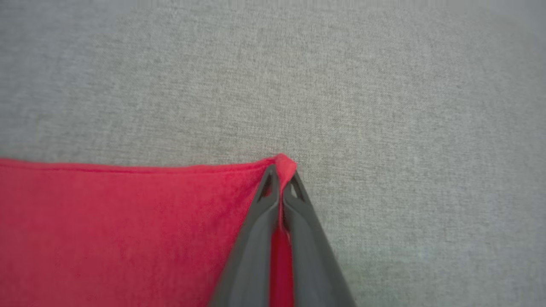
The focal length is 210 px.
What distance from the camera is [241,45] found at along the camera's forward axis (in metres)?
0.121

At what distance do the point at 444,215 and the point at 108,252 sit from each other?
0.539ft

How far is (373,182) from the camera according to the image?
0.366 ft

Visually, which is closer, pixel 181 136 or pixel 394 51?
pixel 181 136

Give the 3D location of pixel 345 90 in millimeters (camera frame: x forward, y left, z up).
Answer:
(124, -43, 37)

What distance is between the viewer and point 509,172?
0.131m

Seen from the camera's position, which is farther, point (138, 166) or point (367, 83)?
point (367, 83)

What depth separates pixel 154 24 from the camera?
4.54 inches

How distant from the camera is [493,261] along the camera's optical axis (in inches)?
4.47

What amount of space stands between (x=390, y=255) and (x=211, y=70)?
0.434 ft

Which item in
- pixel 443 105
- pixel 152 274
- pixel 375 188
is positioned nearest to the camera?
pixel 152 274

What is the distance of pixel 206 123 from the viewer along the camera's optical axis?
0.104m

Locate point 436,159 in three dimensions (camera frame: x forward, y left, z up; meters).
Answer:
(0.123, -0.096, -0.004)

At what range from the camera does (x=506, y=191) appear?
0.127 m

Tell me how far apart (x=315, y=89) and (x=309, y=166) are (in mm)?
45

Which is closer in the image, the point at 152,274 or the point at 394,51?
the point at 152,274

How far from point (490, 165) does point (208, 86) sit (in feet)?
0.586

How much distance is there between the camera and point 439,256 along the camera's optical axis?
0.355 feet

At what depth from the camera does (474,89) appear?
5.67 inches

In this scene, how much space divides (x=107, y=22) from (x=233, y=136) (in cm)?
9.5

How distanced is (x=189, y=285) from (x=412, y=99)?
15.7cm

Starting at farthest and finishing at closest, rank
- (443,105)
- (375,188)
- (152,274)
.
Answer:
(443,105), (375,188), (152,274)

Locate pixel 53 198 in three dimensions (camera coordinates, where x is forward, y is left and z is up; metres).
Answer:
(0.084, 0.092, -0.019)
